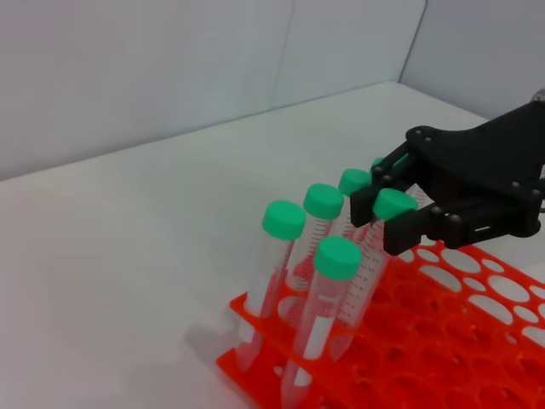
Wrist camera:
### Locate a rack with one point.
(460, 341)

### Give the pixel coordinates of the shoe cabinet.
Not in frame.

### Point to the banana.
Banana not visible.

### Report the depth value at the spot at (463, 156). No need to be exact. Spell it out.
Twenty-seven centimetres.

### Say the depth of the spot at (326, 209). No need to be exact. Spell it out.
Twenty-eight centimetres.

